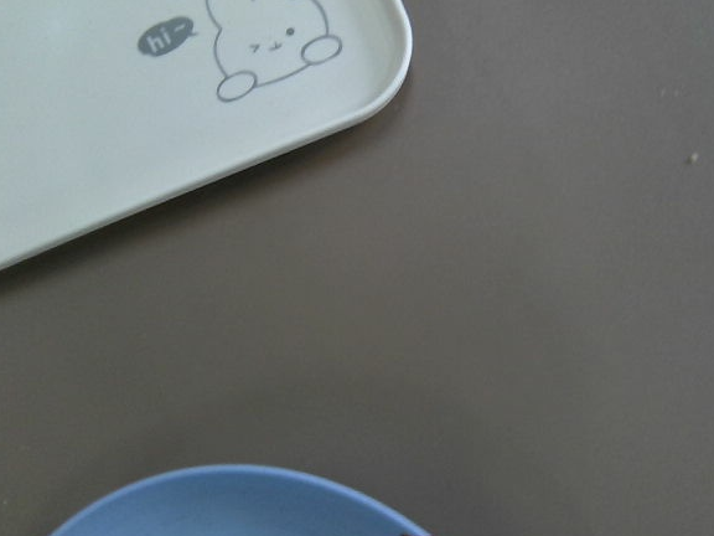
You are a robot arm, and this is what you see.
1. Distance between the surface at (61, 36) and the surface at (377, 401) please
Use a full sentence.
Taking depth into account, the surface at (61, 36) and the surface at (377, 401) are 9.0in apart.
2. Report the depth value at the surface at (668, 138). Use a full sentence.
In this image, the depth of the surface at (668, 138) is roughly 8.7in.
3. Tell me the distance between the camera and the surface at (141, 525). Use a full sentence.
The surface at (141, 525) appears at a camera distance of 8.4in.
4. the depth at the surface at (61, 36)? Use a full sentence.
The camera sees the surface at (61, 36) at a depth of 10.9in.
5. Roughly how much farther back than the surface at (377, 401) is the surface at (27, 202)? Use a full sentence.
The additional distance from the camera to the surface at (27, 202), beyond the surface at (377, 401), is 1.5in.
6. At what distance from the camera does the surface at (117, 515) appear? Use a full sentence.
The surface at (117, 515) is at a depth of 8.3in.
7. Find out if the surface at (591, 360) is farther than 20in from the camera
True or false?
False
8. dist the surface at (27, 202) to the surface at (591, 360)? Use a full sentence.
The straight-line distance between the surface at (27, 202) and the surface at (591, 360) is 10.0in.
